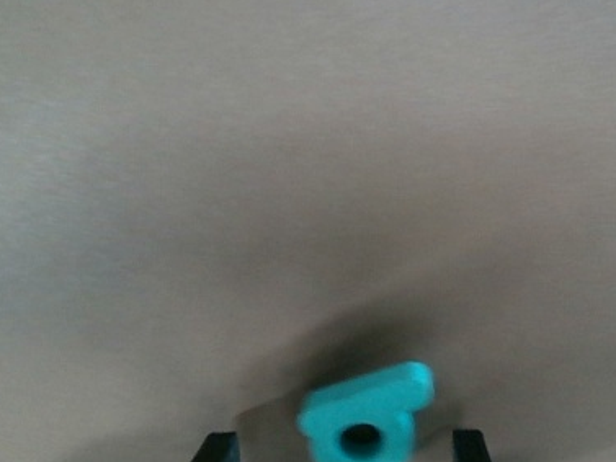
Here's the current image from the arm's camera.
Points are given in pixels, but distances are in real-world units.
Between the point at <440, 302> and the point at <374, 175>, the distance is 0.033 m.
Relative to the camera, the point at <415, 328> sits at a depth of 0.147 m.
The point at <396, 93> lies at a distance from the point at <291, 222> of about 0.037 m.
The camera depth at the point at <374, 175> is 0.138 m.
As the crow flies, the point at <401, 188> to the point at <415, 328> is 0.034 m.
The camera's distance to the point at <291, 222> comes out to 0.144 m.
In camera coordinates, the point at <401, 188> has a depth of 0.138 m.
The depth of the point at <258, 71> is 0.136 m.
